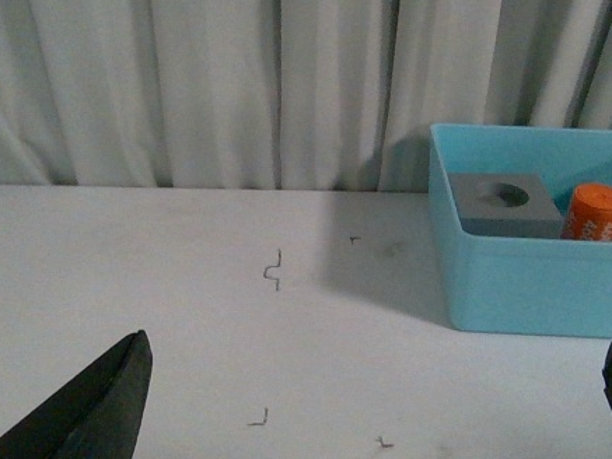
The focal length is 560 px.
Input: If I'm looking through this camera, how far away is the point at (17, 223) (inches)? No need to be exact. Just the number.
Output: 25
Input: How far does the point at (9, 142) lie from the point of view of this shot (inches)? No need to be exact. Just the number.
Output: 26
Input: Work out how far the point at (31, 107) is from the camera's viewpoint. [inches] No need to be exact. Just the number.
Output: 26
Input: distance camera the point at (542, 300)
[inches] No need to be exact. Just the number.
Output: 18
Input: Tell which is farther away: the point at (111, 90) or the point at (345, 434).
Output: point at (111, 90)
